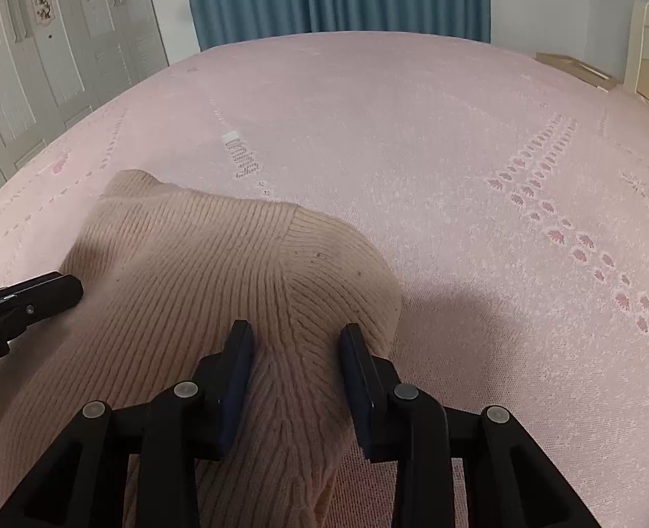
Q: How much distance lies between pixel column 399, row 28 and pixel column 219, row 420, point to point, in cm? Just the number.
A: 205.7
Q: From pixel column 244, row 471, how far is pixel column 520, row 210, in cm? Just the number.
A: 25.7
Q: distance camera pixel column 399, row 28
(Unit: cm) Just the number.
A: 144.9
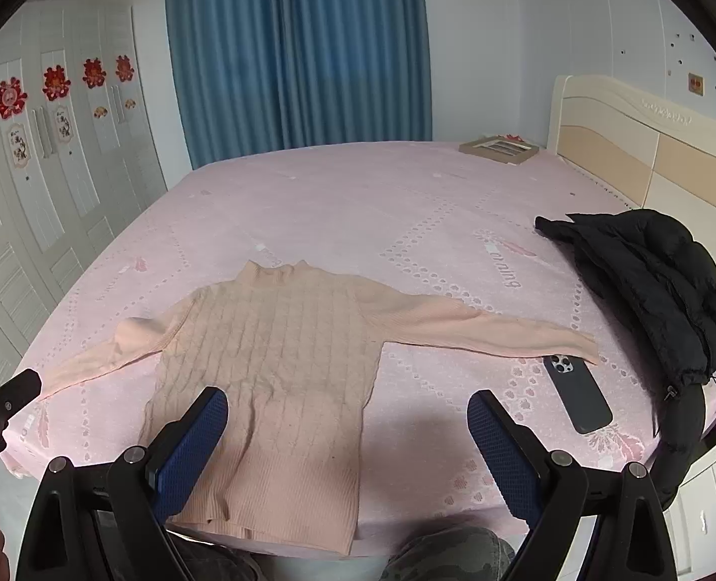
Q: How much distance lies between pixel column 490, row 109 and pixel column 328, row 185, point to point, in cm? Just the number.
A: 181.0
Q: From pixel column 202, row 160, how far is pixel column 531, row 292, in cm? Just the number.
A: 252.2
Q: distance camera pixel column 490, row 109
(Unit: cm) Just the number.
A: 197.7
